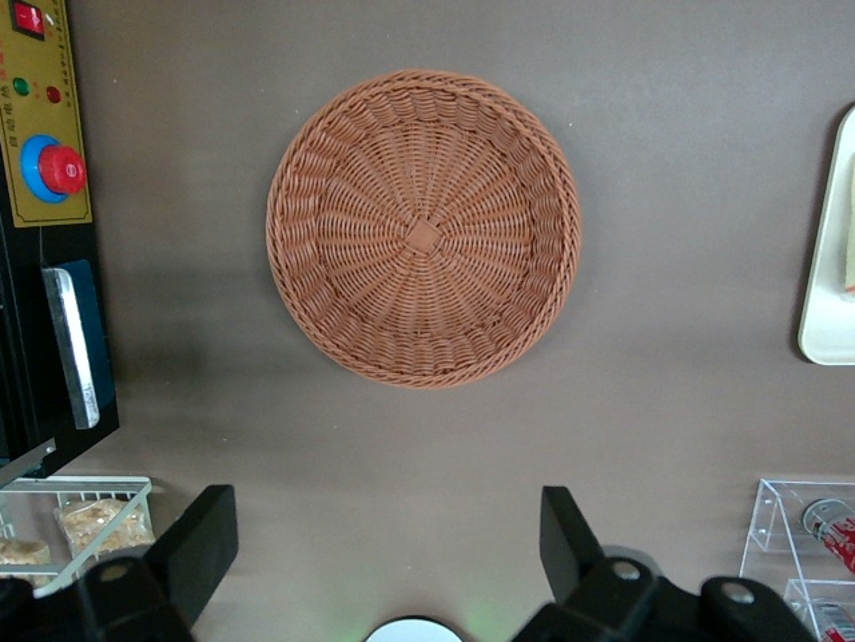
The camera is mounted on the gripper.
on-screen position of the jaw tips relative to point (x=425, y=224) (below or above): below
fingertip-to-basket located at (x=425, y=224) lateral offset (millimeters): 9 right
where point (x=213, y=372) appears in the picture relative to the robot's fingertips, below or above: above
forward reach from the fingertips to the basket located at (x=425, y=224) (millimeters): 378
